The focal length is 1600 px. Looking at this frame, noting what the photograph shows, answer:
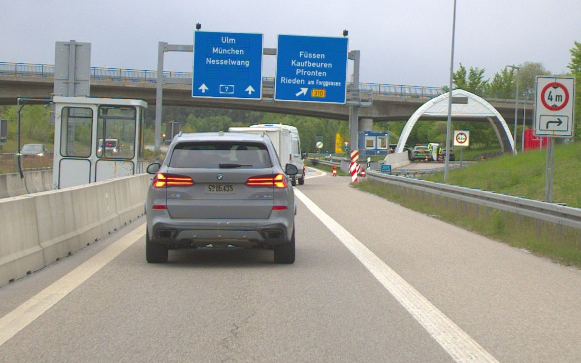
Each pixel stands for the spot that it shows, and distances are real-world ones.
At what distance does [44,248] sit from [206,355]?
7.96m

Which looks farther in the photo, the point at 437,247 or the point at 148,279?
the point at 437,247

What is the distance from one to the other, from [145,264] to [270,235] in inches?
76.5

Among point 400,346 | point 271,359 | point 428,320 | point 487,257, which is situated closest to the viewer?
point 271,359

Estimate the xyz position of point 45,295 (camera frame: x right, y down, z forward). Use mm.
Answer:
(-2482, 1149, 16265)

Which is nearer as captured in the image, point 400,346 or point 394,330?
point 400,346

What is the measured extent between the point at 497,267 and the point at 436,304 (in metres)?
5.14

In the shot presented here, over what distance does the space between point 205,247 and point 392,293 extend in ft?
14.1

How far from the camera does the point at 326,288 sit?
1763cm

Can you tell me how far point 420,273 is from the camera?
65.4 ft

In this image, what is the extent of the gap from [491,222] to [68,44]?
115 feet

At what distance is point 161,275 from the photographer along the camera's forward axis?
1931 cm

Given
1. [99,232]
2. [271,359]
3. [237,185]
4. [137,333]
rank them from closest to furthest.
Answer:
[271,359] < [137,333] < [237,185] < [99,232]

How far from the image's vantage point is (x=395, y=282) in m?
18.6

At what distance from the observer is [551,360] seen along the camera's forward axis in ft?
38.9

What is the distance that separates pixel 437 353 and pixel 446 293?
5201 millimetres

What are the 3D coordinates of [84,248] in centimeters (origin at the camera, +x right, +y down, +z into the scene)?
(-292, 95, 2271)

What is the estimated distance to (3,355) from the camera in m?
11.8

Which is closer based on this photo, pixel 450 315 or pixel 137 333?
pixel 137 333

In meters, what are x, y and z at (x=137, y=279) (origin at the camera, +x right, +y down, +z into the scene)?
(-1.75, 1.13, 18.46)

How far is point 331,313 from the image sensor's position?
15113 millimetres

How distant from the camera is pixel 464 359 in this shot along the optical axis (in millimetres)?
11824

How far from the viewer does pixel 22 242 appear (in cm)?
1816
